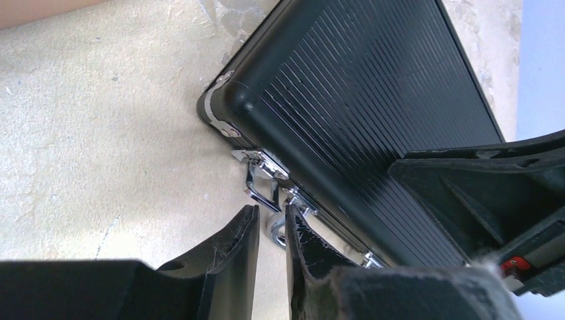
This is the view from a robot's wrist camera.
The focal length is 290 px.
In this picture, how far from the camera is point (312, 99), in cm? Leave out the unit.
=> 16.5
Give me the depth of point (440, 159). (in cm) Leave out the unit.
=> 18.2
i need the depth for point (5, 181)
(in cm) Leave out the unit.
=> 14.0
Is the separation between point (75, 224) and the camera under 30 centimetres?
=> yep
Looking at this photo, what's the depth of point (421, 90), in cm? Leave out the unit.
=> 22.6
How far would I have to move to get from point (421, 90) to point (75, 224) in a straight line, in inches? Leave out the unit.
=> 9.9
